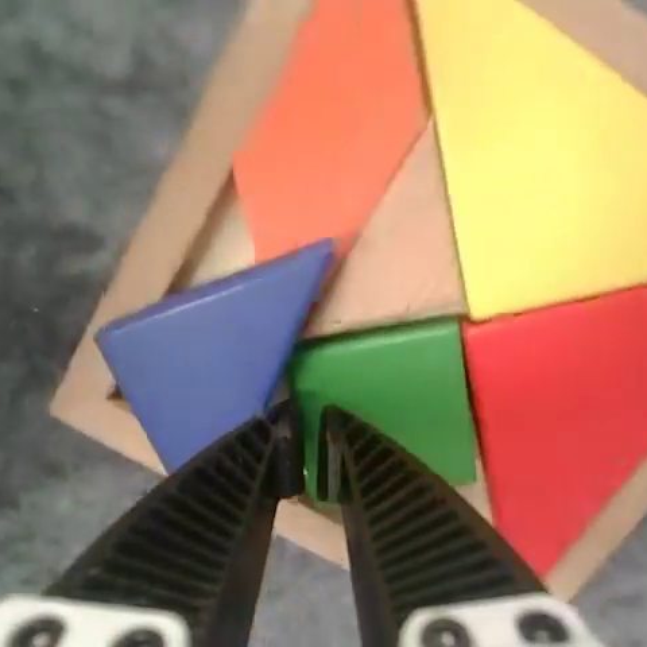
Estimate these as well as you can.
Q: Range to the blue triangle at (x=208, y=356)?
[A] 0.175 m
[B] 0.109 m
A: [B] 0.109 m
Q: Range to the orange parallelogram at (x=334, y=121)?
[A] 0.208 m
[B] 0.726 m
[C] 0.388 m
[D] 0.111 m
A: [D] 0.111 m
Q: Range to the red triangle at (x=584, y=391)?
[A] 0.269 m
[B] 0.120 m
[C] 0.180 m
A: [B] 0.120 m
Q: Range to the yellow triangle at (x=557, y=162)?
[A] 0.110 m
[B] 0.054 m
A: [A] 0.110 m
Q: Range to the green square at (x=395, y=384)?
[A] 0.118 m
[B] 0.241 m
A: [A] 0.118 m
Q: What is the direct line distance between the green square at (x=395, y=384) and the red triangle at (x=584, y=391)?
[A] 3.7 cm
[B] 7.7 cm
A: [A] 3.7 cm
